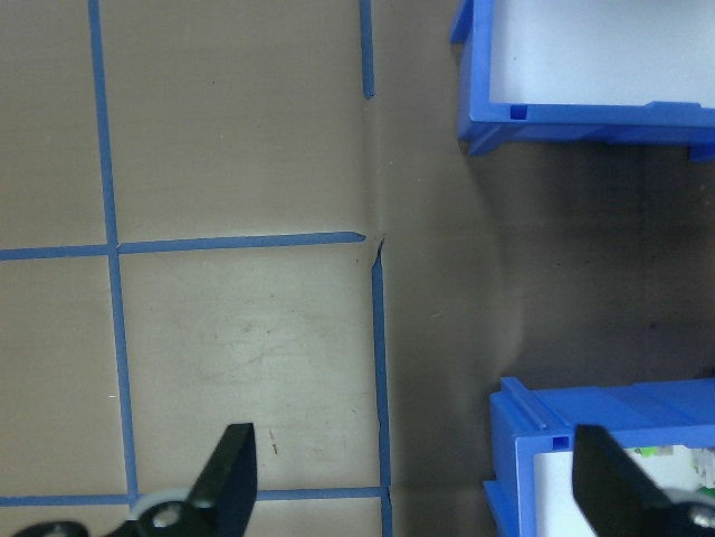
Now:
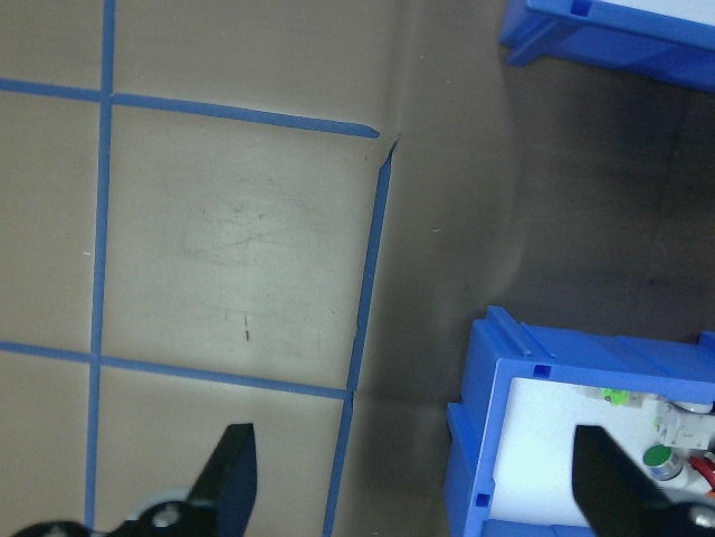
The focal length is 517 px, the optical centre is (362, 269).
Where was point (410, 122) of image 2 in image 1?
[392, 221]
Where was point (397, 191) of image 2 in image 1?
[392, 286]
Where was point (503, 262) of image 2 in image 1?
[506, 333]
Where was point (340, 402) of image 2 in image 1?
[377, 499]
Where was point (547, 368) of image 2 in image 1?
[565, 439]
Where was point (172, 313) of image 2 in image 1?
[200, 440]
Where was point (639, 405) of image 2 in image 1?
[671, 452]
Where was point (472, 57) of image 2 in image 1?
[436, 154]
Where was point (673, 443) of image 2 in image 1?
[714, 483]
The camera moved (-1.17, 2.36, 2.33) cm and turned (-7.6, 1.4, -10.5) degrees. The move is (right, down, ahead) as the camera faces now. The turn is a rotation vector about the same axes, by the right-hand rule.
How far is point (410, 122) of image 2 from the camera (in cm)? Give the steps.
Same point in image 1: (392, 221)
Lens distortion: small
Without the rotation = (392, 221) rotated by (7.6, -1.4, 10.5) degrees = (395, 156)
Shift in y = 156 - 122 = 34 px
Pixels from centre = 156 - 269 = -113 px
Depth = (focal length * move down - pixels from centre * move ahead) / shift = (517 * 2.36 - (-113) * 2.33) / 34 = (1220.12 - (-263.29)) / 34 = 1483.41 / 34 = 43.6 cm
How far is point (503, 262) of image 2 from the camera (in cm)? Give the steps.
Same point in image 1: (506, 333)
Lens distortion: small
Without the rotation = (506, 333) rotated by (7.6, -1.4, 10.5) degrees = (483, 288)
Shift in y = 288 - 262 = 26 px
Pixels from centre = 288 - 269 = 19 px
Depth = (focal length * move down - pixels from centre * move ahead) / shift = (517 * 2.36 - 19 * 2.33) / 26 = (1220.12 - 44.27) / 26 = 1175.85 / 26 = 45.2 cm
